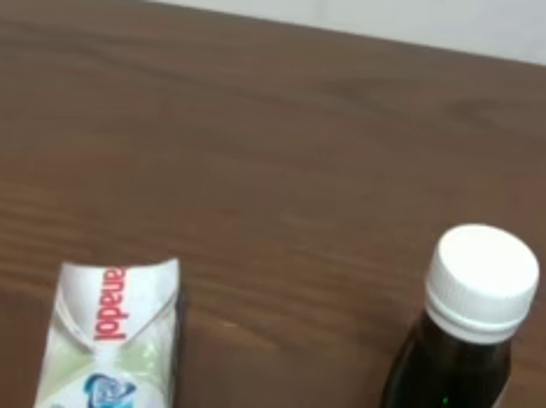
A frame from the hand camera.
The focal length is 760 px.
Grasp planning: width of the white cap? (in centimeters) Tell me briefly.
Approximately 2.9 centimetres.
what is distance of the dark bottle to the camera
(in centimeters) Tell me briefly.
About 22.0 centimetres from the camera.
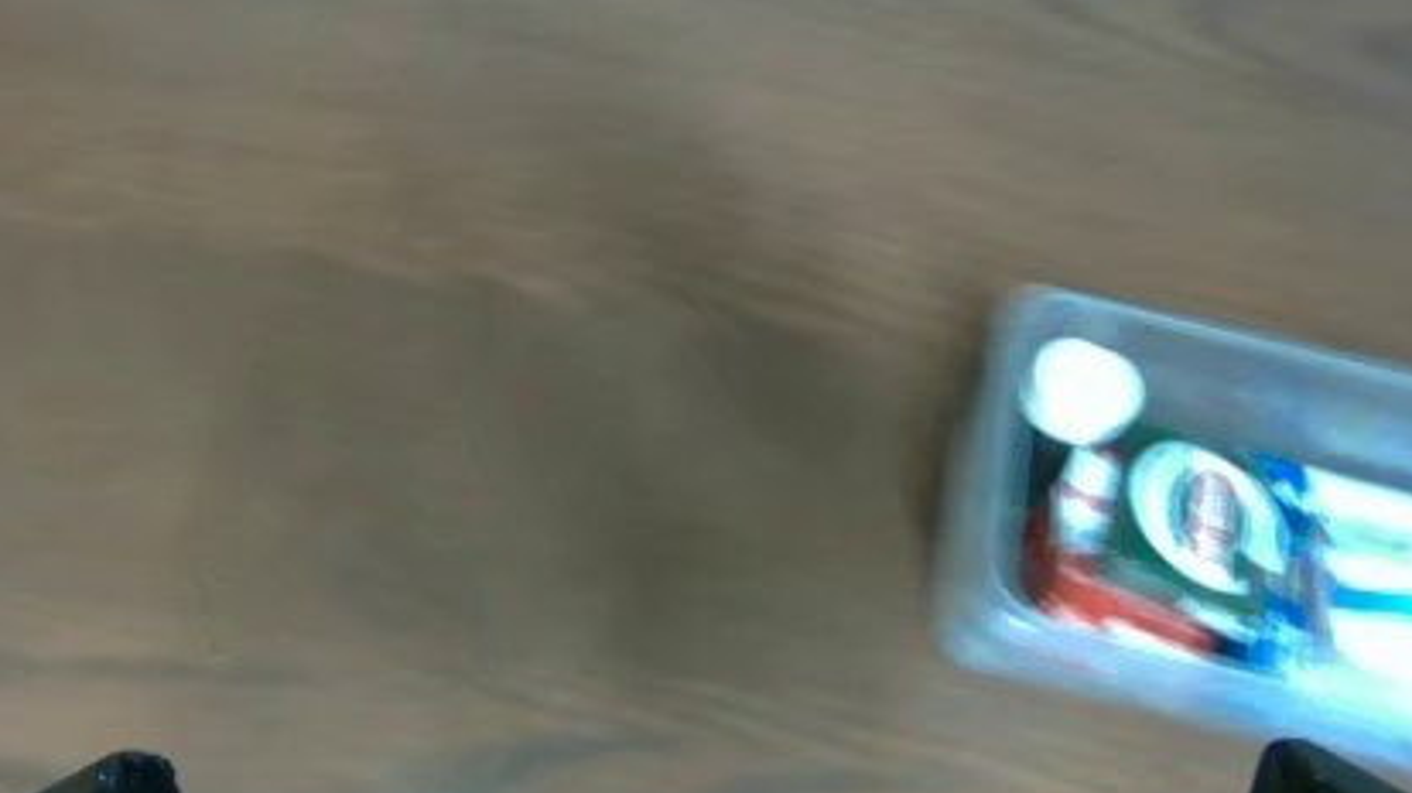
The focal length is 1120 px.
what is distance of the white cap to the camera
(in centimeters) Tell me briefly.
About 40.5 centimetres from the camera.
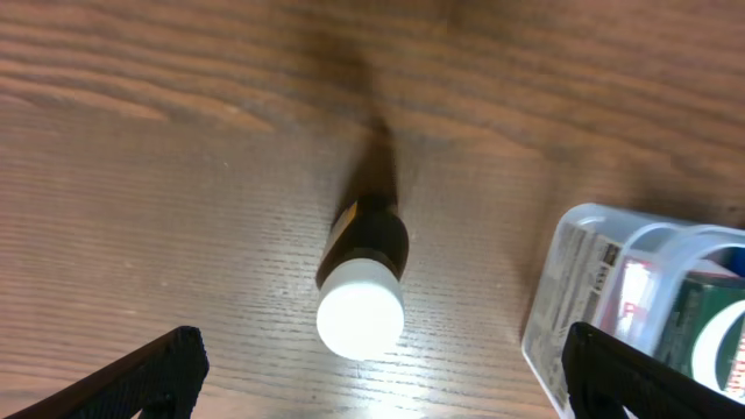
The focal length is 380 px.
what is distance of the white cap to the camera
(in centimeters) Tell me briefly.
About 12.2 centimetres from the camera.
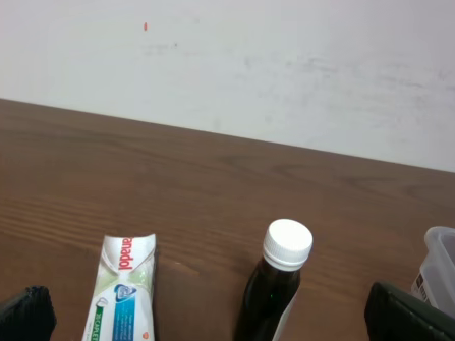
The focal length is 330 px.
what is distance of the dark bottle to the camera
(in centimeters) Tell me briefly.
About 22.0 centimetres from the camera.
